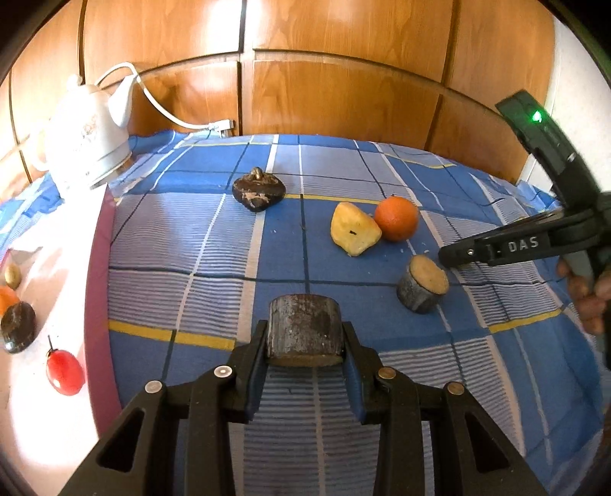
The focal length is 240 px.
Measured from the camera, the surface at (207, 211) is 19.5 cm away.
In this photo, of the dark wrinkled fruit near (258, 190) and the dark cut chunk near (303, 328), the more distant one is the dark wrinkled fruit.
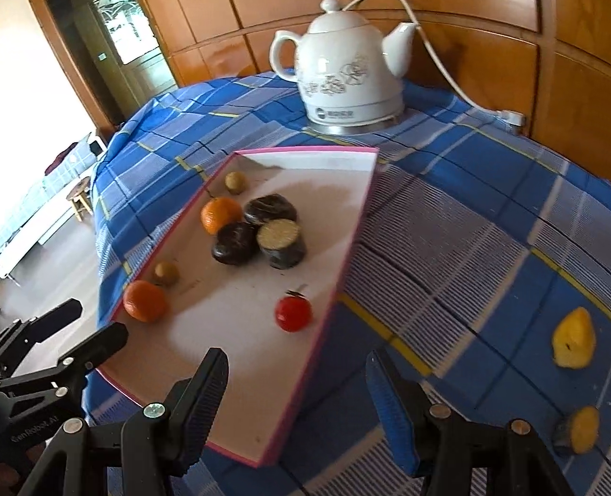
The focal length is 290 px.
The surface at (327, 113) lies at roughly 37.2 cm from the camera.
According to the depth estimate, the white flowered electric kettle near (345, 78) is 32.0 cm from the camera.
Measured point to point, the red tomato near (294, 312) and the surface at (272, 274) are 6.0 cm apart.
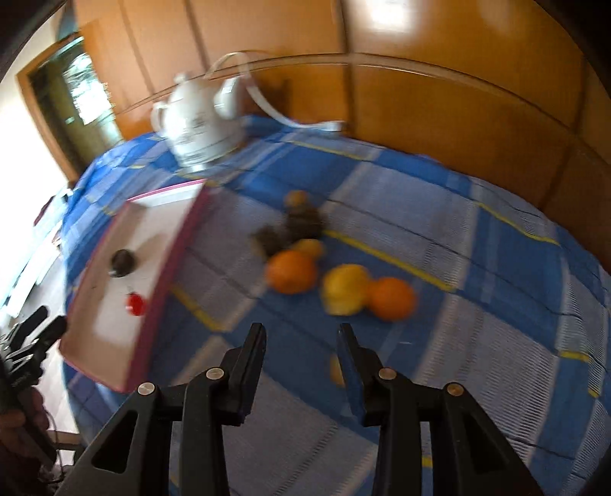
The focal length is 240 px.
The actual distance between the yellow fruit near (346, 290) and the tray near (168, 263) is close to 19.1 cm.
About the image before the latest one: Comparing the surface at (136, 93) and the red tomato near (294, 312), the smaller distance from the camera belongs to the red tomato near (294, 312).
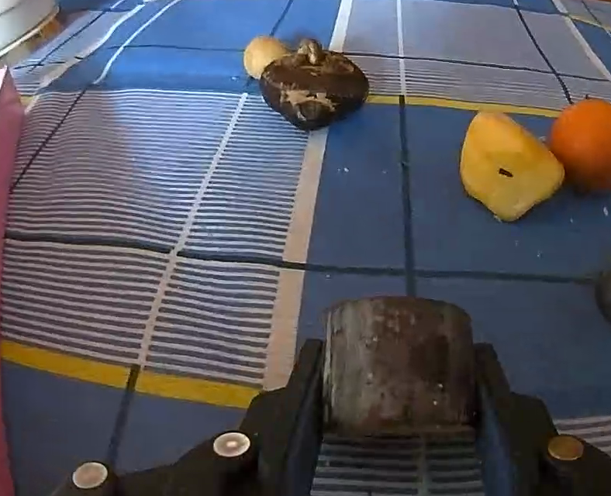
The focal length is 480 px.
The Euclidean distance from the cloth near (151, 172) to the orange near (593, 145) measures 17.5 cm.
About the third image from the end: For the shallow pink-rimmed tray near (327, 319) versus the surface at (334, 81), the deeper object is the surface at (334, 81).
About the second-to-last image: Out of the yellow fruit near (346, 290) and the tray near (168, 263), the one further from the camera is the tray.
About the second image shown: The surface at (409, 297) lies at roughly 20.5 cm from the camera.
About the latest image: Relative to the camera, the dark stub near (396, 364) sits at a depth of 8.9 cm.
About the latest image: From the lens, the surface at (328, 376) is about 9.6 cm away.
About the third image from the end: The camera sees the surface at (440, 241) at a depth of 23.3 cm.
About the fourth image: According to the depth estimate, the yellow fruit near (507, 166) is 15.3 cm from the camera.
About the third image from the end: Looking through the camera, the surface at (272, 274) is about 24.5 cm away.
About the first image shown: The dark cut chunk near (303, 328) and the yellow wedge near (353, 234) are 9.8 cm apart.
